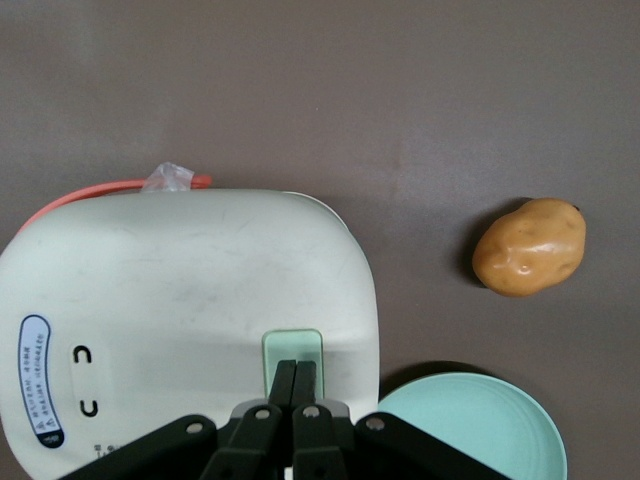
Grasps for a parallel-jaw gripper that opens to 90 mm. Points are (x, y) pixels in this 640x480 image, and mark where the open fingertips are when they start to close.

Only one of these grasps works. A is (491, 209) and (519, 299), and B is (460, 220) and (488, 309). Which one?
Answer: A

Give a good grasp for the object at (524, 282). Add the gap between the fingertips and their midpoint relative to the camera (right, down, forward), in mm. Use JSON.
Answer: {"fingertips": [[503, 200], [543, 292]], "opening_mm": 85, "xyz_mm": [165, 5, 317]}

